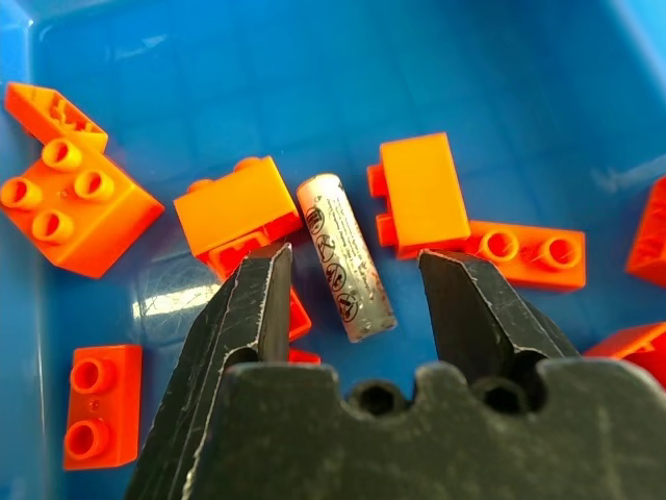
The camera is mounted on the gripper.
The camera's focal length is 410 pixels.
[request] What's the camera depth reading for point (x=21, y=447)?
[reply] Roughly 0.104 metres
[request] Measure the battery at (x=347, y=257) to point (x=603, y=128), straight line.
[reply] Roughly 0.089 metres
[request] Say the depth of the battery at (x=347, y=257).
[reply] Roughly 0.107 metres
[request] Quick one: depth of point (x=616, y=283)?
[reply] Roughly 0.109 metres
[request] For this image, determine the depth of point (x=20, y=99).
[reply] Roughly 0.124 metres
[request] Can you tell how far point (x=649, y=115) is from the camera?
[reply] Roughly 0.121 metres
